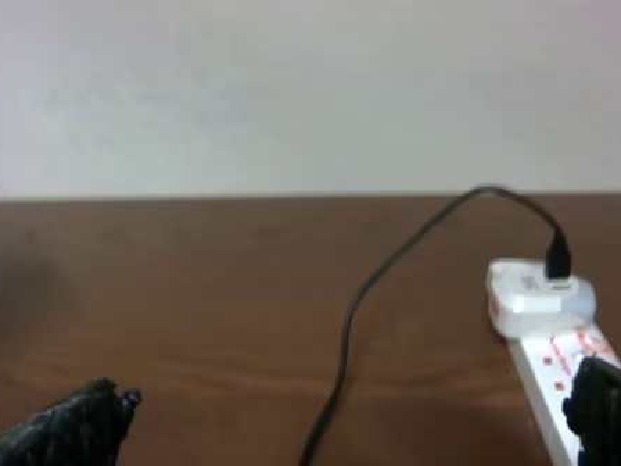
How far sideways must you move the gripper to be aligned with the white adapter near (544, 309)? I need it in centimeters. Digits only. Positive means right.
+15.0

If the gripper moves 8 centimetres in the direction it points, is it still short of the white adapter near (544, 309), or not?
Yes.

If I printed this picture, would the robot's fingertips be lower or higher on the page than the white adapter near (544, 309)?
Lower.

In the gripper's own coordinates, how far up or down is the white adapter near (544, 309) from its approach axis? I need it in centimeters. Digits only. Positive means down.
+10.1

